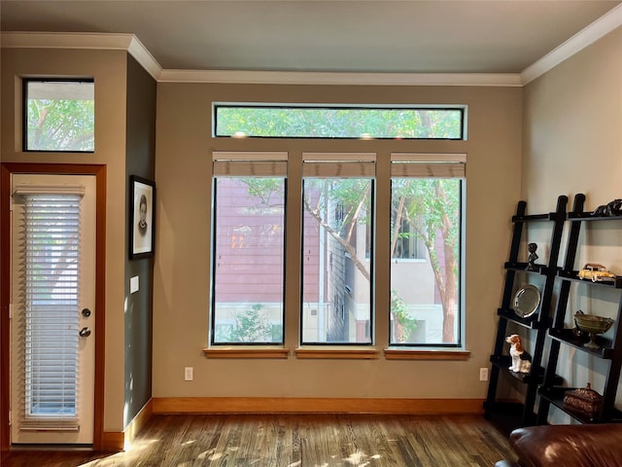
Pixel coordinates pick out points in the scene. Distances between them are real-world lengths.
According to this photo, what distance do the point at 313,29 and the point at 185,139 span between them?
4.81ft

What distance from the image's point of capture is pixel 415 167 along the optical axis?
343 centimetres

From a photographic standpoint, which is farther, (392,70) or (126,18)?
(392,70)

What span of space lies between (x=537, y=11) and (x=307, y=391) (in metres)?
3.24

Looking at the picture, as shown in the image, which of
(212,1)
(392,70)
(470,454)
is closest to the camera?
(212,1)

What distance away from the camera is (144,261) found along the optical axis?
3.20 metres

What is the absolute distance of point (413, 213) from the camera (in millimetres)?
3504

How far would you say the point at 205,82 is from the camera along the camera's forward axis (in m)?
3.39

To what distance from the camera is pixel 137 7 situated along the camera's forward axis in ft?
7.85

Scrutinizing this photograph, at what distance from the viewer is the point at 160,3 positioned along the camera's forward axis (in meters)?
2.35

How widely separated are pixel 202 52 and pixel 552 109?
273cm

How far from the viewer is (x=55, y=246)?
2766 mm

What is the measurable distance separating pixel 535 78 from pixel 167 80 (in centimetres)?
310

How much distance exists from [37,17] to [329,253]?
2.68 metres

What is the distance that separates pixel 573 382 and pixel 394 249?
5.28 ft

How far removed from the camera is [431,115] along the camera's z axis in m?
3.50

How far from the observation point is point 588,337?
2475 millimetres

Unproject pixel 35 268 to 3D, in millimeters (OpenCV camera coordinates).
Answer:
(-1944, 243, 2764)

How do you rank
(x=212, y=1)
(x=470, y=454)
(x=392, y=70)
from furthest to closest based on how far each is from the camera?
1. (x=392, y=70)
2. (x=470, y=454)
3. (x=212, y=1)

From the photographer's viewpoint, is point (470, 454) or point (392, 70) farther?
point (392, 70)

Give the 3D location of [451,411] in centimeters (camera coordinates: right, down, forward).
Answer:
(123, 155, 342)

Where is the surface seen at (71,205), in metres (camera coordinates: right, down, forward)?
(-1.69, -0.20, 2.77)

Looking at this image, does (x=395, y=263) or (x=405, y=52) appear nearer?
(x=405, y=52)
